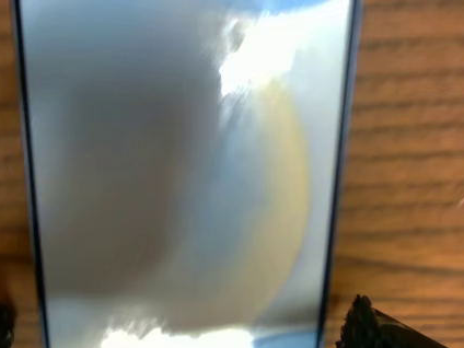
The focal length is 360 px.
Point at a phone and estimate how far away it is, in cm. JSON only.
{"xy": [187, 93], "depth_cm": 8.8}
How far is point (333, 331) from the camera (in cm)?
10.6
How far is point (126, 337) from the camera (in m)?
0.101
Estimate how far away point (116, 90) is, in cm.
8.6
